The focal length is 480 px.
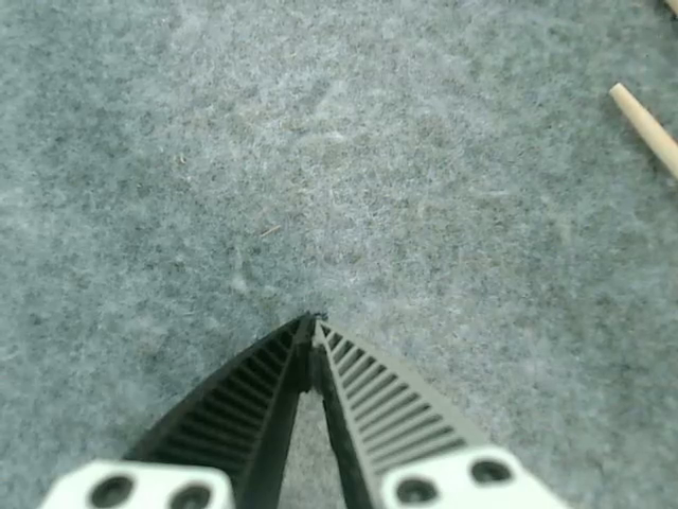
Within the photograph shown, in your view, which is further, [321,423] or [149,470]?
[321,423]

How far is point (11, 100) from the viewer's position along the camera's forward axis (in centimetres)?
14.4

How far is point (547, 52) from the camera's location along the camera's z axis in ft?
0.47

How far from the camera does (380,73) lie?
14.4 centimetres

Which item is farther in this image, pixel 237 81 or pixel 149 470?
pixel 237 81

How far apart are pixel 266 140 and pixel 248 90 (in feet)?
0.05

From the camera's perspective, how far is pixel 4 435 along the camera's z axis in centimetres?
13.3

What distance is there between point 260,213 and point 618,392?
0.11 m

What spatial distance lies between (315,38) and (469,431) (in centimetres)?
11.9

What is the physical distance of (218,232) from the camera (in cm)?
13.9

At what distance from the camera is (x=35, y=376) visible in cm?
13.4

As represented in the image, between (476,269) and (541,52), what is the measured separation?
0.225 ft

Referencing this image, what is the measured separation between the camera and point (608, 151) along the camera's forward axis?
0.14m

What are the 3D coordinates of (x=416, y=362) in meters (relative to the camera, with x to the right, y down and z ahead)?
(0.022, 0.031, 0.134)

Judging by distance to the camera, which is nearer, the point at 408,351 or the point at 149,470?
the point at 149,470

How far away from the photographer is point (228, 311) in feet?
0.45

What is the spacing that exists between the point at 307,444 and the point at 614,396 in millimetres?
86

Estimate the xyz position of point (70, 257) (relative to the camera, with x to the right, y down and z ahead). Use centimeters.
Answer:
(-7.7, 0.1, 13.8)

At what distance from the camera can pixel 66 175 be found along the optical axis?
14.1 cm

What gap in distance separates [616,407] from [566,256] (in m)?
0.04

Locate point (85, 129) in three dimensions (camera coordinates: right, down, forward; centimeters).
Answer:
(-7.5, -3.6, 14.3)
